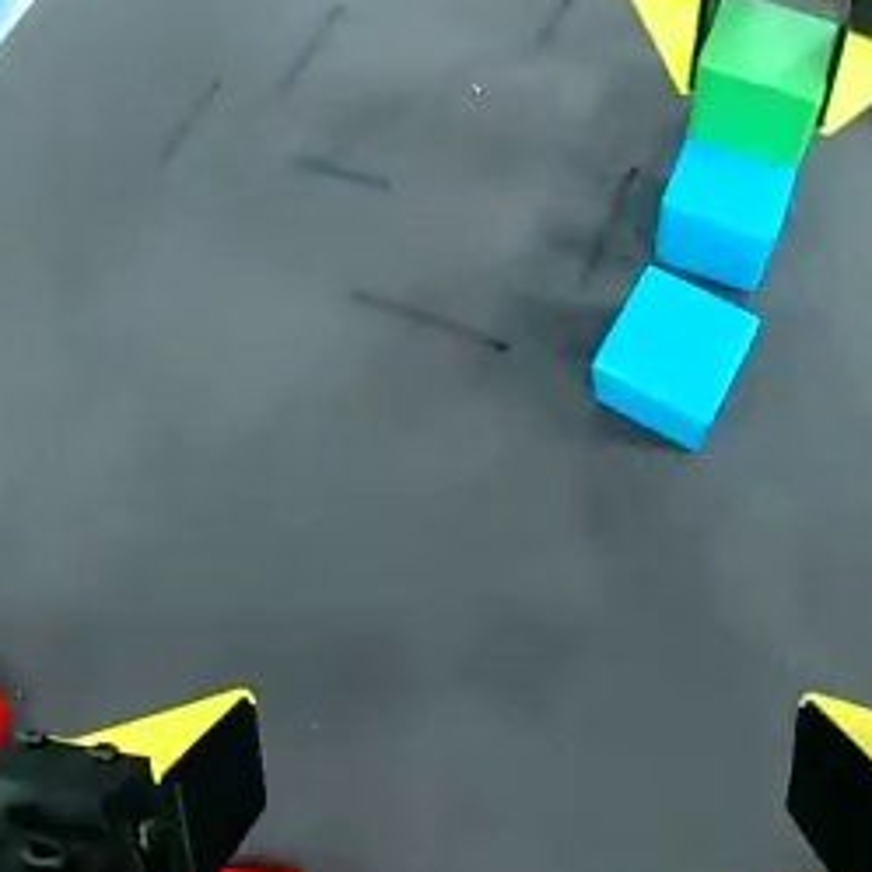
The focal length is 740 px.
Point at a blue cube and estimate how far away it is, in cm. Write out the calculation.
Pixel: (667, 369)
Edge pixels: (614, 327), (730, 385)
Apparent size = √((730 - 614)² + (385 - 327)²) = 130 px
Actual size ≈ 3.0 cm
Depth = focal length · actual size / apparent size = 740 · 3.0 / 130 = 17.1 cm
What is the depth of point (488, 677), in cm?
18.2
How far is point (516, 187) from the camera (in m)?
0.214
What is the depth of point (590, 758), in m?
0.174
